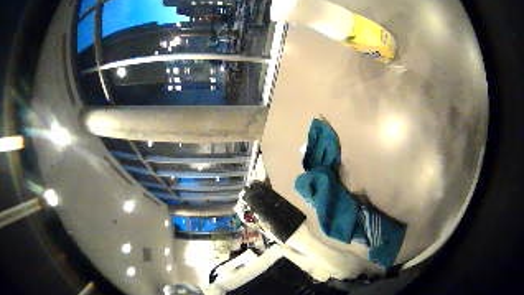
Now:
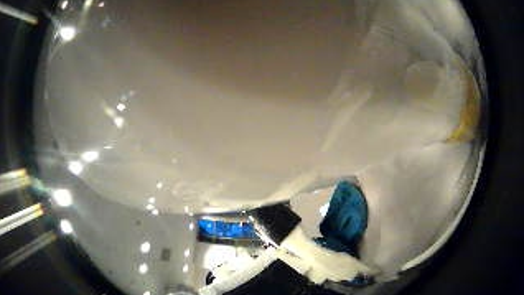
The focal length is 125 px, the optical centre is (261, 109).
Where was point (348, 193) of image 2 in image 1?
[320, 130]
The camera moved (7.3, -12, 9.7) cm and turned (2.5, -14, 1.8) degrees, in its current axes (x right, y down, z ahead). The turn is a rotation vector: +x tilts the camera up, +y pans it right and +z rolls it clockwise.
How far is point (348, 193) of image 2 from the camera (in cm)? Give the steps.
Same point in image 1: (320, 130)
Lens distortion: too large to triangulate
Depth ≈ 21.5 cm
